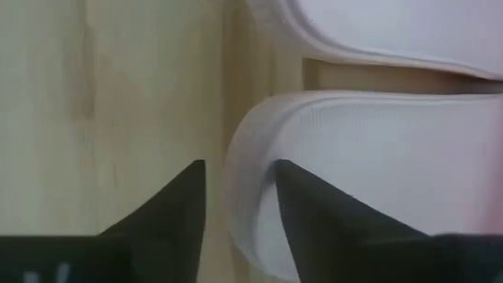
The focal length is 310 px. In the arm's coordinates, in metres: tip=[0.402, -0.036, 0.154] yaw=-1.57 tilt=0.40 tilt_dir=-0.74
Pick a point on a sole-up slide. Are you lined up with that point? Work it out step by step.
Sole-up slide: pixel (409, 151)
Spot straight below the gripper: (239, 163)
Error right in the picture ≈ 0.083 m
Error up in the picture ≈ 0.001 m
Picture right, in the arm's axes = (cos(yaw), sin(yaw)) = (cos(-1.57), sin(-1.57)) = (0.001, -1.000)
Picture up, in the arm's axes = (-sin(yaw), cos(yaw)) = (1.000, 0.001)
Move = error right × picture right + error up × picture up = 0.083 × (0.001, -1.000) + 0.001 × (1.000, 0.001) = (0.001, -0.083) m
Goal = tip + move = (0.402, -0.036) + (0.001, -0.083) = (0.403, -0.119) m
Distance to move = √(0.001² + (-0.083)²) = 0.083 m
Lined up (within 0.02 m)? 0.083 ≥ 0.02, so no
